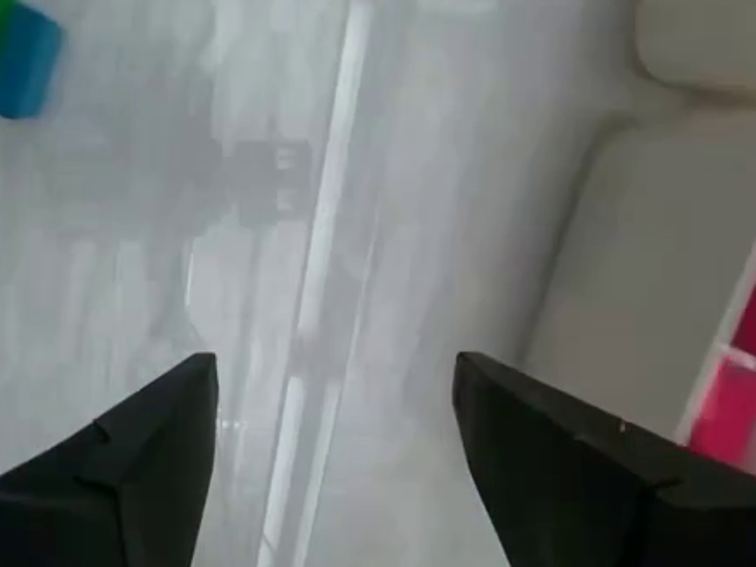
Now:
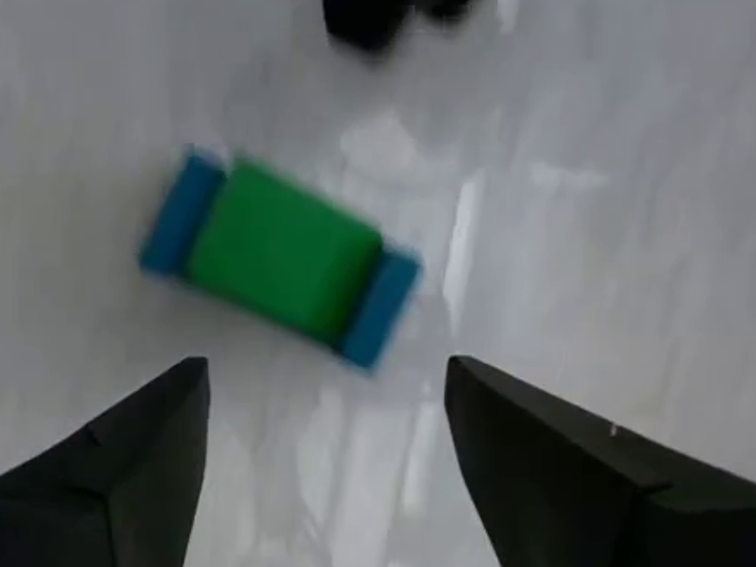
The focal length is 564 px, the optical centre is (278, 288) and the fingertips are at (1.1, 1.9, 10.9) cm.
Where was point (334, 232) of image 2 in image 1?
out of view
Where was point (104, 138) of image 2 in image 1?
out of view
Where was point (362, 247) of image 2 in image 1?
out of view
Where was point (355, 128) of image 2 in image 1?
out of view
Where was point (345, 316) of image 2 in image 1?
out of view
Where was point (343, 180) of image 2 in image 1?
out of view
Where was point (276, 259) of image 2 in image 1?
out of view
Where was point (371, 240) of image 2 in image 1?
[1, 2]
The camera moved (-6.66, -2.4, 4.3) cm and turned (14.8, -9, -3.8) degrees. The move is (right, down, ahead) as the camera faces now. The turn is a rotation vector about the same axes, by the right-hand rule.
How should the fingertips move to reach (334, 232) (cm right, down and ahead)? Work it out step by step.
Match in image 1: out of view, so can't triangulate
Depth by eye ≈ 12.4 cm
Right of the camera = (x - centre x) × depth / focal length = (334 - 278) × 12.4 / 564 = 1.2 cm
Down from the camera = (y - centre y) × depth / focal length = (232 - 288) × 12.4 / 564 = -1.2 cm
From the fingertips = (right, down, depth) - fingertips = (1.2, -1.2, 12.4) - (1.1, 1.9, 10.9) = (0.1, -3.1, 1.5) cm
Between the fingers? no
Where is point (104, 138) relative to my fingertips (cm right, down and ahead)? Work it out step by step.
Match in image 1: out of view, so can't triangulate
Depth by eye ≈ 15.3 cm
Right of the camera = (x - centre x) × depth / focal length = (104 - 278) × 15.3 / 564 = -4.7 cm
Down from the camera = (y - centre y) × depth / focal length = (138 - 288) × 15.3 / 564 = -4.1 cm
From the fingertips = (right, down, depth) - fingertips = (-4.7, -4.1, 15.3) - (1.1, 1.9, 10.9) = (-5.8, -6.0, 4.4) cm
Between the fingers? no
